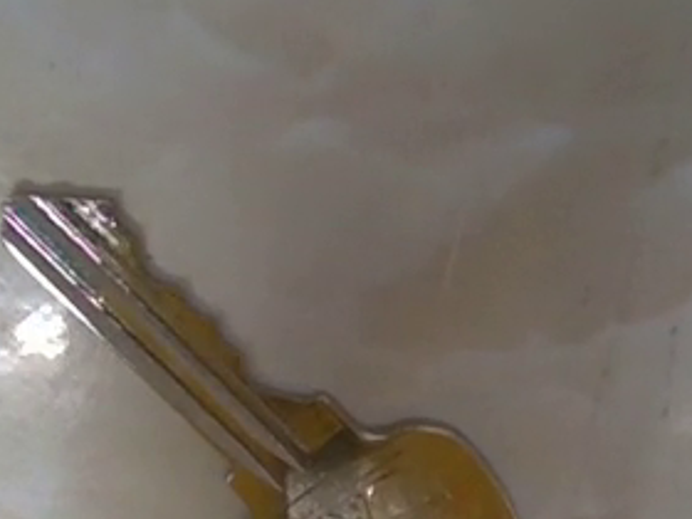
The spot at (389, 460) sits 8.4 cm from the camera.
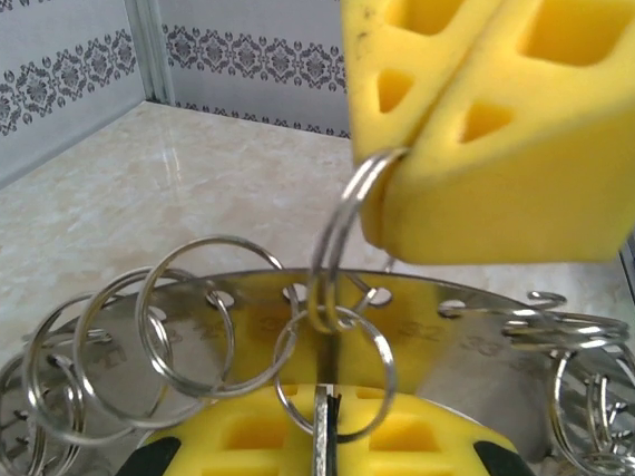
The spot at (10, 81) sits 55.3 cm from the camera.
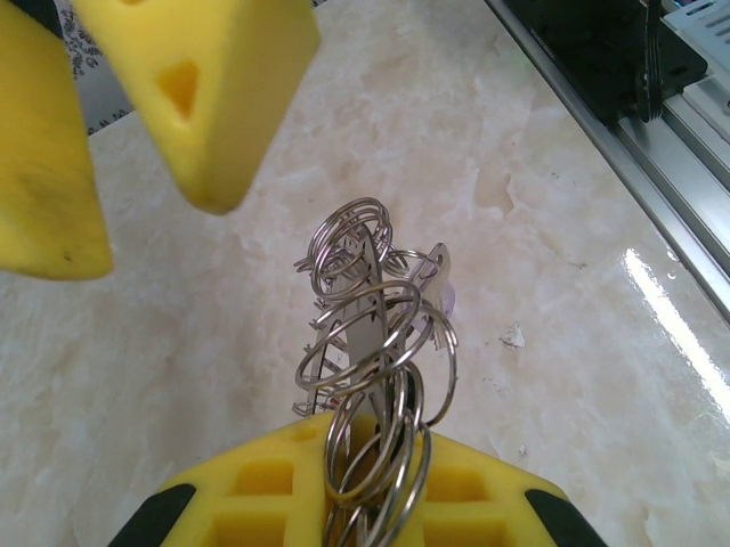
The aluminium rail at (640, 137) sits 29.7 cm from the camera.
